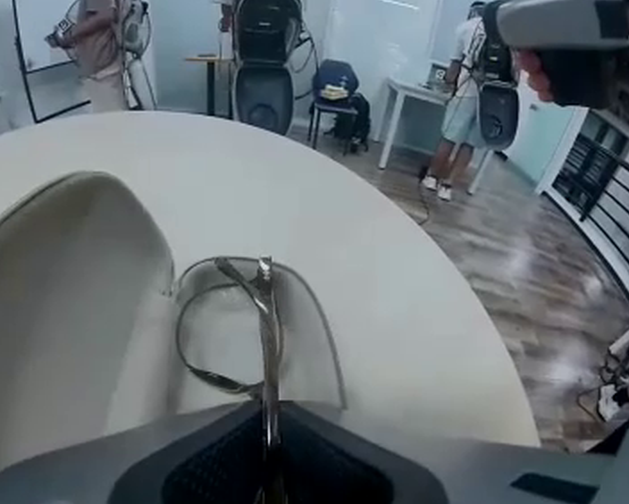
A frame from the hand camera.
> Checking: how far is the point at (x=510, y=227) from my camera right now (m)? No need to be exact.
I'd say 2.1 m.
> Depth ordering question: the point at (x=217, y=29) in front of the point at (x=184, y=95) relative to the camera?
yes
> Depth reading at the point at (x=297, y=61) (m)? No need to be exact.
Roughly 2.7 m from the viewpoint.
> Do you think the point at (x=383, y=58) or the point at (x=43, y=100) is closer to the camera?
The point at (x=43, y=100) is in front.
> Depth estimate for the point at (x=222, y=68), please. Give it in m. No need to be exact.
2.7 m.
